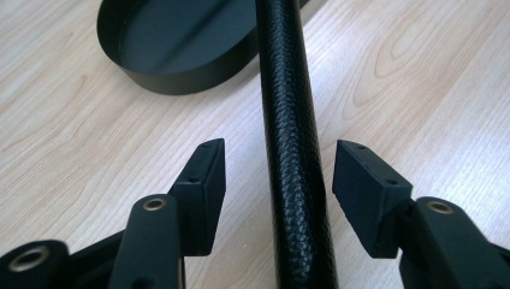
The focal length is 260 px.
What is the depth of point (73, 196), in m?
0.209
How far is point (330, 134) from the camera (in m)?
0.192
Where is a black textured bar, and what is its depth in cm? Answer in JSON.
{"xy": [303, 248], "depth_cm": 8.2}
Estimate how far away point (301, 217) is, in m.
0.085
